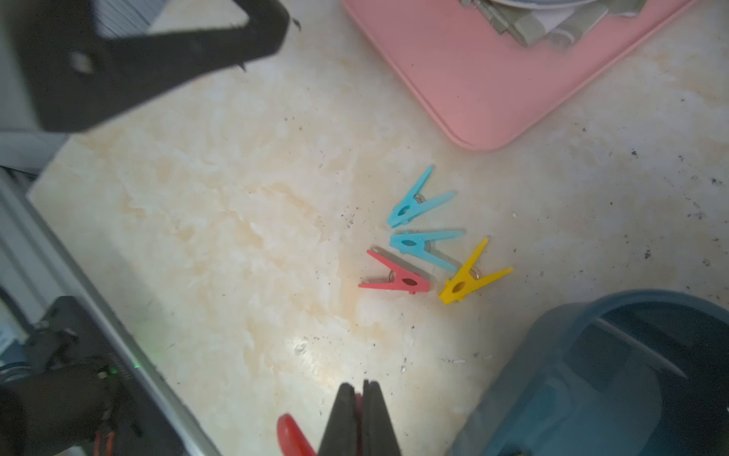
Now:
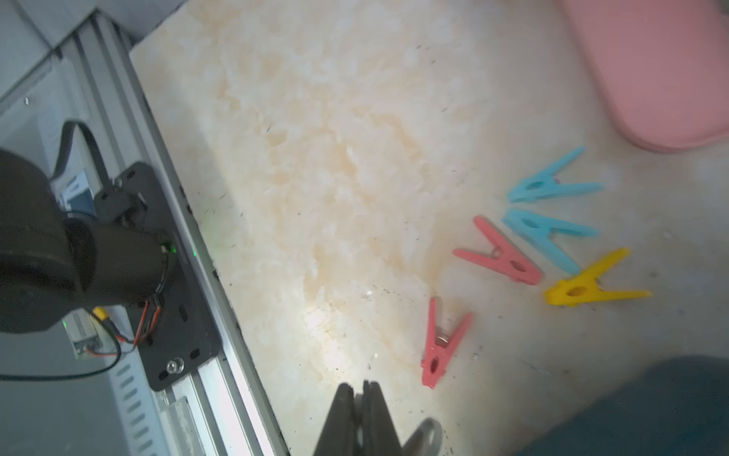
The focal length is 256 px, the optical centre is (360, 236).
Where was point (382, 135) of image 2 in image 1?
[277, 202]
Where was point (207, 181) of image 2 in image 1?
[132, 293]
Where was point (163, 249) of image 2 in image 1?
[101, 375]
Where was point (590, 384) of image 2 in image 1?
[494, 358]
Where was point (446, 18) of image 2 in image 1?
[302, 88]
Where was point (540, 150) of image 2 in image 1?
[403, 176]
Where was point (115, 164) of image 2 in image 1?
[37, 306]
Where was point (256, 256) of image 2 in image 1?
[195, 348]
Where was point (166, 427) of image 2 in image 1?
out of view
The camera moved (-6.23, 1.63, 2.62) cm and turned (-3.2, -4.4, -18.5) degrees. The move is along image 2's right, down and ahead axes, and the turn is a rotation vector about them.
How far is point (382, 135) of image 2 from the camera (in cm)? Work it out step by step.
In image 1: (277, 202)
Lens distortion: small
Without the rotation = (277, 202) rotated by (3.2, 4.4, 18.5) degrees = (314, 167)
Shift in x = 314 - 382 = -68 px
Pixels from centre = 314 - 360 = -46 px
Depth = (focal length * move right - pixels from centre * move ahead) / shift = (256 * (-6.23) - (-46) * 2.62) / (-68) = (-1594.88 - (-120.52)) / (-68) = -1474.36 / (-68) = 21.7 cm
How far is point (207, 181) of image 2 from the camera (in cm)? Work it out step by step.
In image 1: (132, 293)
Lens distortion: small
Without the rotation = (132, 293) rotated by (3.2, 4.4, 18.5) degrees = (162, 208)
Shift in x = 162 - 207 = -45 px
Pixels from centre = 162 - 360 = -198 px
Depth = (focal length * move right - pixels from centre * move ahead) / shift = (256 * (-6.23) - (-198) * 2.62) / (-45) = (-1594.88 - (-518.76)) / (-45) = -1076.12 / (-45) = 23.9 cm
